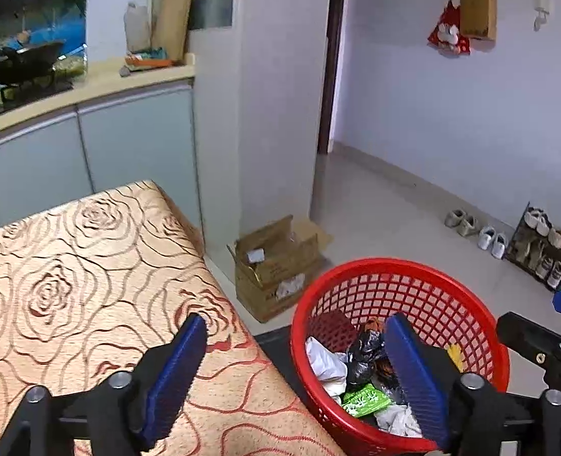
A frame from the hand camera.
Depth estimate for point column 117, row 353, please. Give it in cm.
About 20.6 cm from the camera.
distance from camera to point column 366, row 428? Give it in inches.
It's roughly 6.8 in from the lens.
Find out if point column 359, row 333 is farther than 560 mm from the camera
Nope.
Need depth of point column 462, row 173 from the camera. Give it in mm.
1672 mm, roughly.
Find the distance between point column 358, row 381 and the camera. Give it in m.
The camera is 0.273 m from point column 358, row 381.
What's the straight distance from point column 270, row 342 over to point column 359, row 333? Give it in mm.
Approximately 173 mm.
